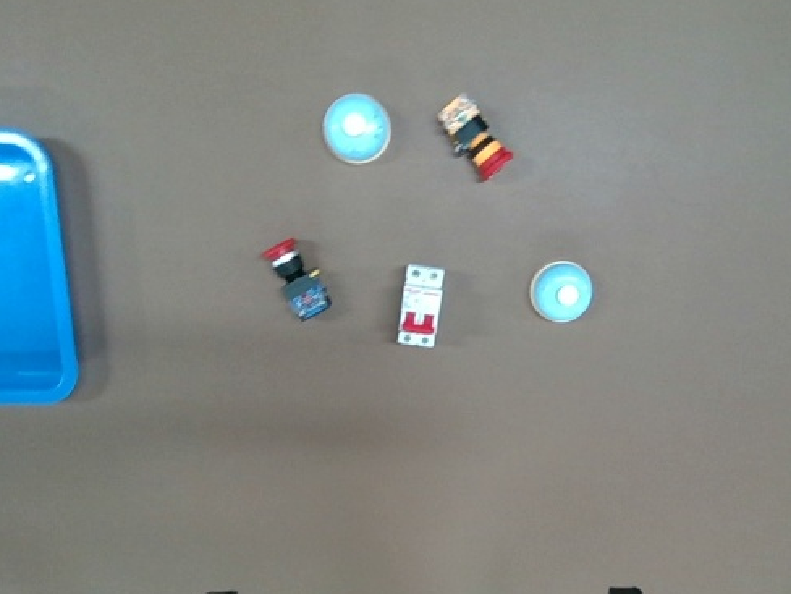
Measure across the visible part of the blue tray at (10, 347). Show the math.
True size ≈ 26.0 cm
Edges: (10, 131), (10, 402)
Size in the image = 402 - 131 = 271 px
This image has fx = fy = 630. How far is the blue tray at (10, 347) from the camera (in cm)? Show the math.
Depth = focal length · true size / size in the image = 630 · 26.0 / 271 = 60.4 cm
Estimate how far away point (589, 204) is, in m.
0.64
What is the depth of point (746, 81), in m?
0.62
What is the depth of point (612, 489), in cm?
71.7
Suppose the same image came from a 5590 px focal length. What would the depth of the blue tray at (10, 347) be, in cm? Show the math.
Depth = focal length · true size / size in the image = 5590 · 26.0 / 271 = 536.3 cm
